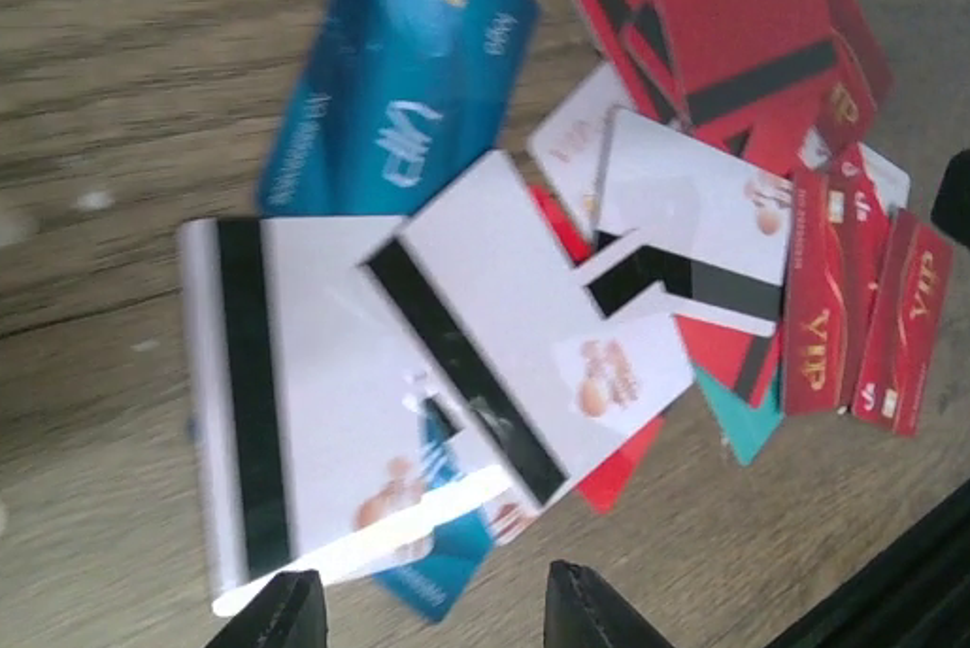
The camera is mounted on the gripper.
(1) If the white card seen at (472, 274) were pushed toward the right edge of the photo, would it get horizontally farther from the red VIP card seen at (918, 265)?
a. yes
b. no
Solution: b. no
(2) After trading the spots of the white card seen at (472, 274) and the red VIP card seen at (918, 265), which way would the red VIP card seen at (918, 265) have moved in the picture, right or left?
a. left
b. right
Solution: a. left
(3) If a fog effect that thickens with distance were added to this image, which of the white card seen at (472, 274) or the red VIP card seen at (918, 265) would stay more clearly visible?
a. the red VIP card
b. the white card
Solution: b. the white card
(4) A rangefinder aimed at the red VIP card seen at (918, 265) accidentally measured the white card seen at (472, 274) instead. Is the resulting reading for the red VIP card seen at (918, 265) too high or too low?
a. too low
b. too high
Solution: a. too low
